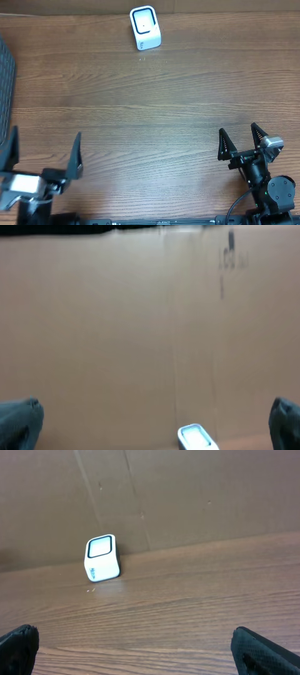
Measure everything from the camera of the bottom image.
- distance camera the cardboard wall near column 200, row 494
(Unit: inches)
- The cardboard wall near column 200, row 494 sits about 21.6 in away.
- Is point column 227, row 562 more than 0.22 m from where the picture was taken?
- yes
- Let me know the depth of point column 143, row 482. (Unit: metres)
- It's roughly 0.561 m from the lens.
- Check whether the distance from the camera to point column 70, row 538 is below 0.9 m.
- yes
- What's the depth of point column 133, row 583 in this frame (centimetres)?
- Looks like 50.5 cm.
